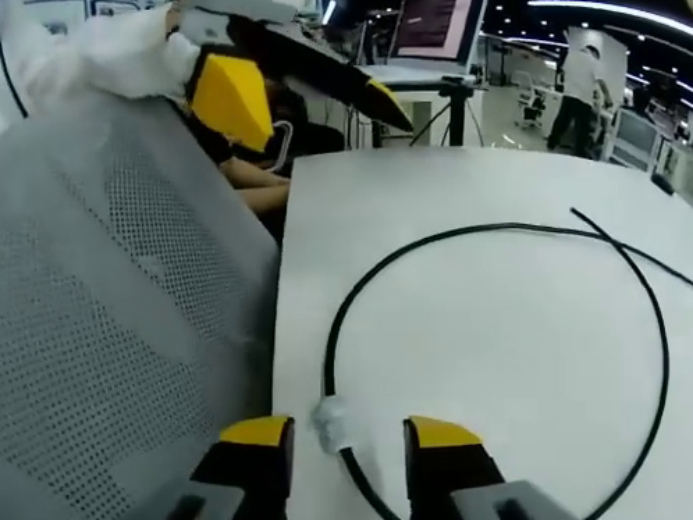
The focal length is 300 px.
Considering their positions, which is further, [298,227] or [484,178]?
[484,178]

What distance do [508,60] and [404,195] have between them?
5.46m

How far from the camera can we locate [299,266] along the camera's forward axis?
0.901ft

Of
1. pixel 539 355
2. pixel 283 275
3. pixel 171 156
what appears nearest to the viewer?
pixel 539 355

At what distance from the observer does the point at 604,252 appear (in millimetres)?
260

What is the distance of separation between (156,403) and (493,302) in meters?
0.26

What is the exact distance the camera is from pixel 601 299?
0.678ft

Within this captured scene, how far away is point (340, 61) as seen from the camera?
0.571 feet

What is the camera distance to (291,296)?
0.802 feet

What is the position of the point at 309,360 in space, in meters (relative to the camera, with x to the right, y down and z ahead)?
(-0.026, 0.070, 0.195)

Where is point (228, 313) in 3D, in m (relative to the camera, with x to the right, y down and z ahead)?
(-0.093, 0.041, 0.217)

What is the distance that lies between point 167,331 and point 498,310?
248 mm

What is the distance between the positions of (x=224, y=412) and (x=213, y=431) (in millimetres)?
17

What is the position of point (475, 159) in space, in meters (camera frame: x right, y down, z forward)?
(0.226, -0.184, 0.467)

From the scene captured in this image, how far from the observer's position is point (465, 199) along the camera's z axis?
0.35 meters

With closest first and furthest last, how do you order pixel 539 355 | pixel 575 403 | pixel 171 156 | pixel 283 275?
1. pixel 575 403
2. pixel 539 355
3. pixel 171 156
4. pixel 283 275

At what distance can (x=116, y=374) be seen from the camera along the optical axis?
120mm

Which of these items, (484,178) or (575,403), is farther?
(484,178)

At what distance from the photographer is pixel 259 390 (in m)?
0.20

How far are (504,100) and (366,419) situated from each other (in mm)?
5235

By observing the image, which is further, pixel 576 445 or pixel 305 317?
pixel 305 317

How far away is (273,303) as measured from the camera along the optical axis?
10.46 inches

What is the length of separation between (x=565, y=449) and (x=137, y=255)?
30.9cm
